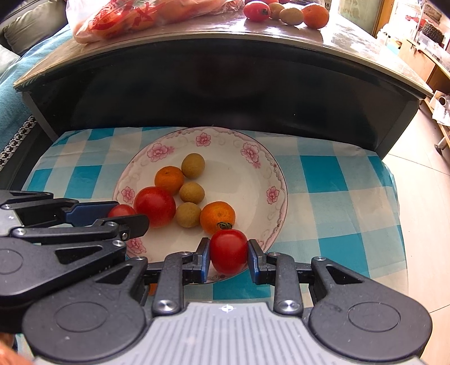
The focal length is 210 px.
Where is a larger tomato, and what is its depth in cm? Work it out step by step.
Pixel: (154, 206)
Edge pixels: (139, 191), (171, 221)
Size in the image = √((171 - 139)² + (221 - 191)²) = 44 px
Real size ≈ 4.3 cm
Depth = focal length × real size / size in the image = 210 × 4.3 / 44 = 20.5 cm
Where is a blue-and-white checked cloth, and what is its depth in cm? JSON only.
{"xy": [337, 196], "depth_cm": 22.8}
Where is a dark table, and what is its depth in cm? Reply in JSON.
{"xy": [225, 70], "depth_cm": 20.0}
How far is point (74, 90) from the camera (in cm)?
22.5
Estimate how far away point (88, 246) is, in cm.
8.2
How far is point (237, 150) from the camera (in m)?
0.24
